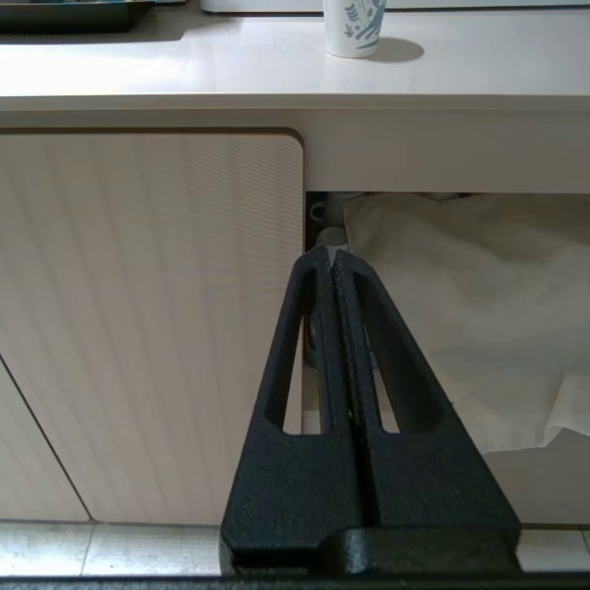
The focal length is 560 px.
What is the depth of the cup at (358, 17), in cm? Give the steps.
Actual size ≈ 5.5 cm
Edge pixels: (325, 17), (382, 17)
Size in the image = 382 − 325 = 57 px
Distance = focal length × actual size ÷ size in the image = 560 × 5.5 ÷ 57 = 54.0 cm
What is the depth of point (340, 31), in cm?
53.2
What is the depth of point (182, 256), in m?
0.61
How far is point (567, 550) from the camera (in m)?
1.05
